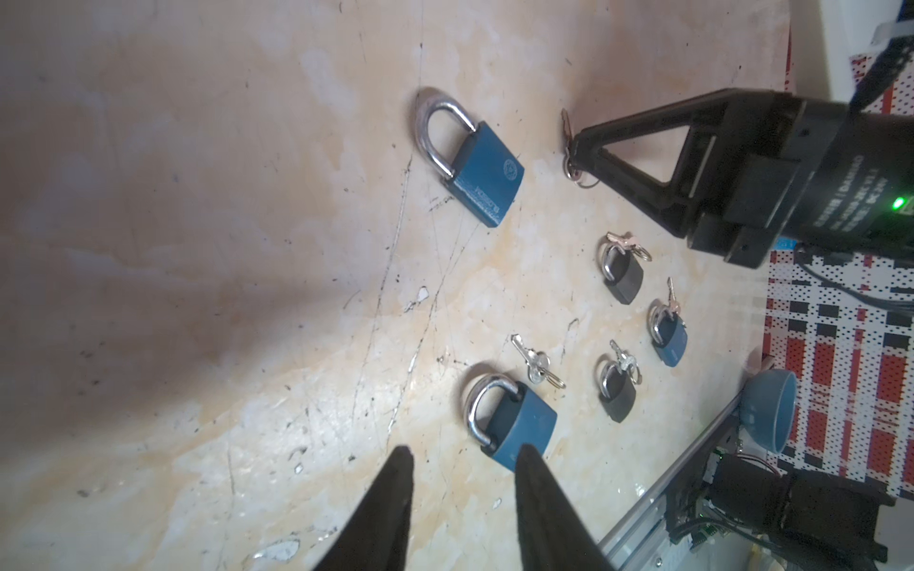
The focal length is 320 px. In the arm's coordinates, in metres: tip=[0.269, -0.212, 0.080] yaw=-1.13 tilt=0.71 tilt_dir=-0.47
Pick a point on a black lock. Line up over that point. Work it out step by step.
Black lock: pixel (620, 266)
Spot straight below the gripper: (375, 390)
Error right in the image: about 0.192 m
Error up in the image: about 0.054 m
Image right, in the arm's axes = (cos(yaw), sin(yaw)) = (cos(-1.13), sin(-1.13)) = (0.427, -0.904)
Image up, in the arm's axes = (-sin(yaw), cos(yaw)) = (0.904, 0.427)
Move = error right * image right + error up * image up = 0.192 * (0.427, -0.904) + 0.054 * (0.904, 0.427) = (0.131, -0.151) m
Goal = tip + move = (0.269, -0.212) + (0.131, -0.151) = (0.400, -0.363) m
Length of the move = sqrt(0.131^2 + (-0.151)^2) = 0.200 m
Lined up already (within 0.02 m)? 0.200 >= 0.02, so no
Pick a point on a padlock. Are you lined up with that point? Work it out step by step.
Padlock: pixel (483, 177)
Spot straight below the gripper: (375, 390)
Error right in the image: about 0.050 m
Error up in the image: about 0.096 m
Image right, in the arm's axes = (cos(yaw), sin(yaw)) = (cos(-1.13), sin(-1.13)) = (0.427, -0.904)
Image up, in the arm's axes = (-sin(yaw), cos(yaw)) = (0.904, 0.427)
Move = error right * image right + error up * image up = 0.050 * (0.427, -0.904) + 0.096 * (0.904, 0.427) = (0.108, -0.004) m
Goal = tip + move = (0.269, -0.212) + (0.108, -0.004) = (0.377, -0.216) m
Length of the move = sqrt(0.108^2 + (-0.004)^2) = 0.108 m
Lined up (within 0.02 m)? 0.108 >= 0.02, so no
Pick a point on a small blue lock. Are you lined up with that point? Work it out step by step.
Small blue lock: pixel (664, 322)
Spot straight below the gripper: (375, 390)
Error right in the image: about 0.284 m
Error up in the image: about 0.003 m
Image right, in the arm's axes = (cos(yaw), sin(yaw)) = (cos(-1.13), sin(-1.13)) = (0.427, -0.904)
Image up, in the arm's axes = (-sin(yaw), cos(yaw)) = (0.904, 0.427)
Move = error right * image right + error up * image up = 0.284 * (0.427, -0.904) + 0.003 * (0.904, 0.427) = (0.124, -0.255) m
Goal = tip + move = (0.269, -0.212) + (0.124, -0.255) = (0.393, -0.467) m
Length of the move = sqrt(0.124^2 + (-0.255)^2) = 0.284 m
Lined up (within 0.02 m)? 0.284 >= 0.02, so no
